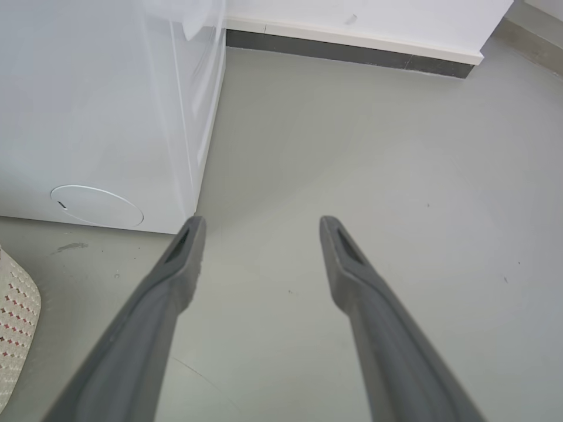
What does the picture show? A plain grey floor with white, smooth-sided objects at the top and left, seen past two grey gripper fingers.
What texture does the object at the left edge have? It has a woven-looking surface dotted with small holes.
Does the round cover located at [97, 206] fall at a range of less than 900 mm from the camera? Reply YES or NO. YES
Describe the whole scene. Two grey gripper fingers reach up from the bottom over a mostly bare grey floor with a few small specks and marks. A glossy white object with an oval outline near its base stands at the upper left, and a white surface with a dark strip along its bottom is at the top. Part of a cream, perforated object shows at the left edge.
